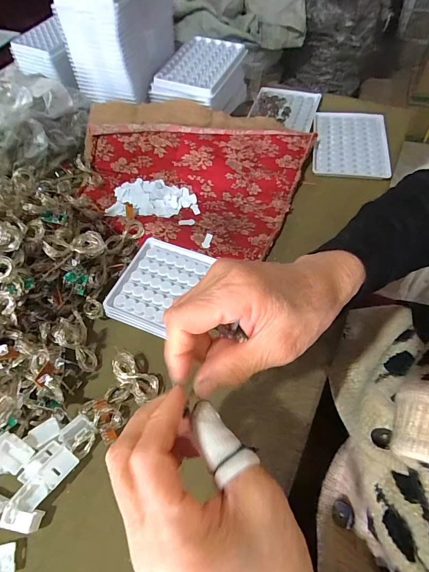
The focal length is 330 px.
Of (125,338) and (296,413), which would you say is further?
(125,338)

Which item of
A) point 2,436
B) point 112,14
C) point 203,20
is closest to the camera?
point 2,436

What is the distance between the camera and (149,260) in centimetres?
35.0

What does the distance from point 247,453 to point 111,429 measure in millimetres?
146

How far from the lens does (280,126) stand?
443 millimetres

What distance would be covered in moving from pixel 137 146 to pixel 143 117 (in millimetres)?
39

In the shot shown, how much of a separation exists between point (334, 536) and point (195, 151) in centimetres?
43.9

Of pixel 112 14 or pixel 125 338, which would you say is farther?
pixel 112 14

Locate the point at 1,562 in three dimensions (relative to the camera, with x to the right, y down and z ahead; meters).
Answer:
(-0.154, 0.200, 0.225)

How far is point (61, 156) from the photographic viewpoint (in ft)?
1.464

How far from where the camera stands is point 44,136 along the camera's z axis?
0.417 meters

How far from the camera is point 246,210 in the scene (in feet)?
1.322

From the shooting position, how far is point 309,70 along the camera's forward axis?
4.859 ft

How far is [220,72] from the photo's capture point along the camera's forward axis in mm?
449

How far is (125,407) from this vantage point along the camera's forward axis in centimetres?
28.6

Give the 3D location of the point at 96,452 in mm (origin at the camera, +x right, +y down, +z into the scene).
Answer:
(-101, 141, 269)

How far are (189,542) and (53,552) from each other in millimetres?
179

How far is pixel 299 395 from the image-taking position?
0.290 metres

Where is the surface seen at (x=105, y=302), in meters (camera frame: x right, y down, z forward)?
(-0.109, 0.017, 0.321)

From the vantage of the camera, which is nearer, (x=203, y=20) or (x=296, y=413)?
(x=296, y=413)

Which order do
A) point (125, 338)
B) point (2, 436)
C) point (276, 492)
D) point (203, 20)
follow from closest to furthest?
point (276, 492) < point (2, 436) < point (125, 338) < point (203, 20)

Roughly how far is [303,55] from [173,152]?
4.434 feet

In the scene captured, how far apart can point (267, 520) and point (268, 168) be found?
37.5 centimetres
